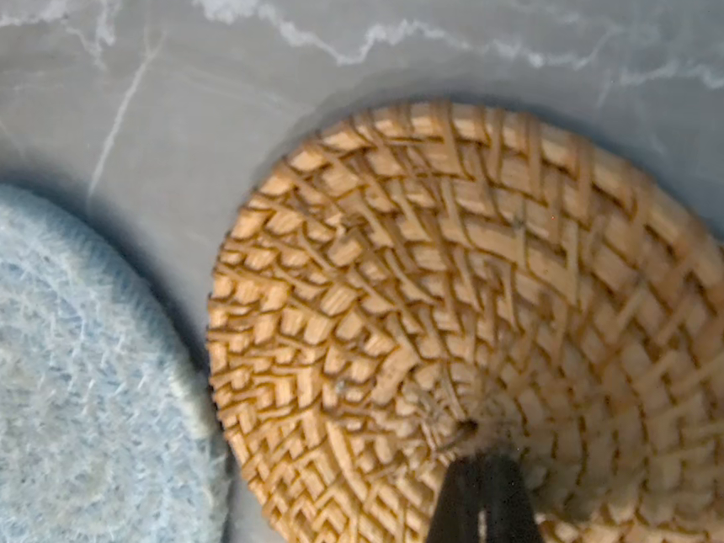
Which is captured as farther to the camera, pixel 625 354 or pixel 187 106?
pixel 187 106

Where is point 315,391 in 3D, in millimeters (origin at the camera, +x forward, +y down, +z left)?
(114, 20, 7)

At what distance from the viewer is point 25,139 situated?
137mm

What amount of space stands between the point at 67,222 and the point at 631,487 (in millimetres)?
120

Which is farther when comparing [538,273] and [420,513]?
[420,513]

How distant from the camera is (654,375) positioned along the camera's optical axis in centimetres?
7.8

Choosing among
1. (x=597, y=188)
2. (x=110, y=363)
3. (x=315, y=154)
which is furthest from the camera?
(x=110, y=363)

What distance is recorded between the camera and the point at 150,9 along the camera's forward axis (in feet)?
0.350

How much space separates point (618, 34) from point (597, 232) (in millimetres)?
26

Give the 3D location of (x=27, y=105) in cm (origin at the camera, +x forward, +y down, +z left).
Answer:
(13.3, -3.4, 6.8)

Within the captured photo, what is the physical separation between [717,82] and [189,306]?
108 millimetres

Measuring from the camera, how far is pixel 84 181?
133 millimetres

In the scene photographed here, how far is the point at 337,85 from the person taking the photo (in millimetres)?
93

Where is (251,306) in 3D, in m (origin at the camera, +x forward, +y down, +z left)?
(0.114, 0.005, 0.019)

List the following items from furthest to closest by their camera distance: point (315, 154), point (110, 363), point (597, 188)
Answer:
point (110, 363) → point (315, 154) → point (597, 188)

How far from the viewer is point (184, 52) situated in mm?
106

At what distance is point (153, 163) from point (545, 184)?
0.079 m

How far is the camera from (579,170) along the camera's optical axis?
74 millimetres

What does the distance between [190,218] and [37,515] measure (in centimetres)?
9.9

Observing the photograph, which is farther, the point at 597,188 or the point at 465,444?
the point at 465,444

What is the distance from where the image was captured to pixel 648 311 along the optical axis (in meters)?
0.076

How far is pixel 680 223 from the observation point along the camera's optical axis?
7.0cm

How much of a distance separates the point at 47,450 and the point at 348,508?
84mm
